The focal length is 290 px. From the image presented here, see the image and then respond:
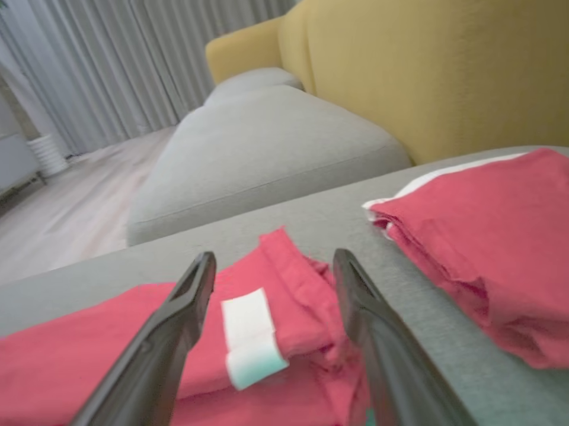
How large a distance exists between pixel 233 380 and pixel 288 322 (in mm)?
37

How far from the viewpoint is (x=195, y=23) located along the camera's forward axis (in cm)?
302.4

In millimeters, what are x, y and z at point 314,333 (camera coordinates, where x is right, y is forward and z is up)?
(14, 129, -55)

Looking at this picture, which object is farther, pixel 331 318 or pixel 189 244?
pixel 189 244

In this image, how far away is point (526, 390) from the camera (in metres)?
0.12

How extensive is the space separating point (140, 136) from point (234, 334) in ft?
12.46

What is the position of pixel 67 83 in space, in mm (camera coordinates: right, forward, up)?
(-2346, 3097, 1411)

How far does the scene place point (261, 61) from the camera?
2.47 m

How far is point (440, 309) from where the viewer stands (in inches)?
6.60

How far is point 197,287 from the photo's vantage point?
87mm

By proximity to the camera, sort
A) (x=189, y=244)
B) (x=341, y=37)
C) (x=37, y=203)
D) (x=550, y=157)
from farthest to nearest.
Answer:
(x=37, y=203), (x=341, y=37), (x=189, y=244), (x=550, y=157)

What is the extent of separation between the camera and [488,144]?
45.9 cm

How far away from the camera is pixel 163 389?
60 mm

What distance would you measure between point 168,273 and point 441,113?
18.28 inches

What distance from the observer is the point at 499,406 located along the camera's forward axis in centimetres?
12.1

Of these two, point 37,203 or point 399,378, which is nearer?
point 399,378

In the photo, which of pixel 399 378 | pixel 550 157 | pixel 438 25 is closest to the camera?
pixel 399 378

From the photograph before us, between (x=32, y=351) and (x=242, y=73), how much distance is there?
8.749 feet

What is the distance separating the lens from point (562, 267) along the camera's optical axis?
137 millimetres

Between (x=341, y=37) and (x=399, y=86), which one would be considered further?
(x=341, y=37)

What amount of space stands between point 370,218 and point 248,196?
29.5 cm

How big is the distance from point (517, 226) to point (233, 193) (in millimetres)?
410

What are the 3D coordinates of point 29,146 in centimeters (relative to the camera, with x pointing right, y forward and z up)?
(-230.2, 253.1, 61.0)
